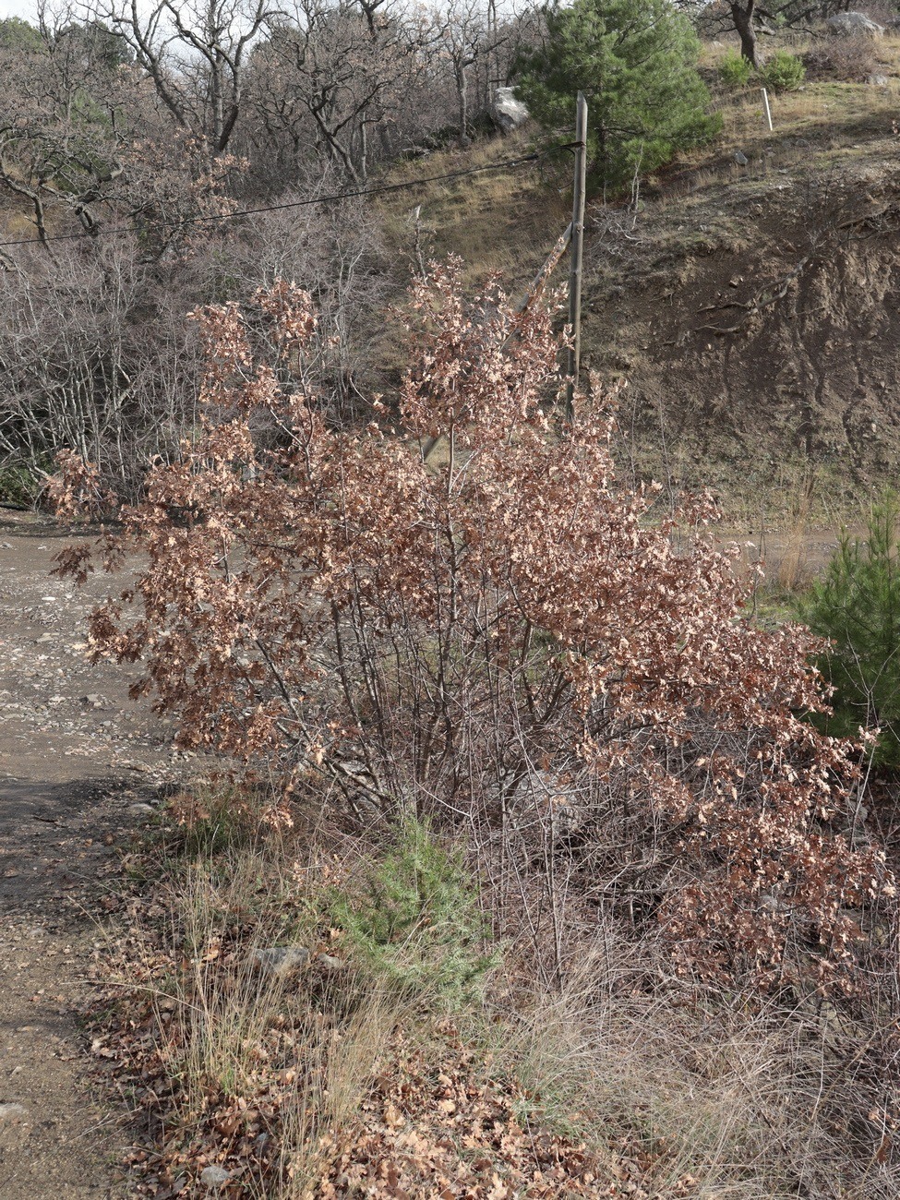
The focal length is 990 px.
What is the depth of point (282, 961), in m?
3.785
